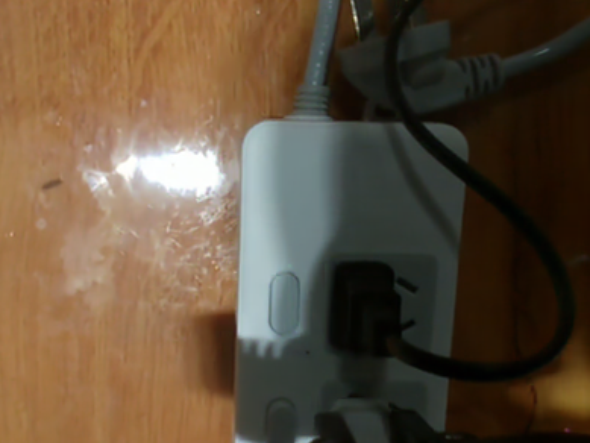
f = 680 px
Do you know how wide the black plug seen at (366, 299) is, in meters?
approx. 0.022 meters
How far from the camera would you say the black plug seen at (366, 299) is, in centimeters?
approx. 20.4 centimeters
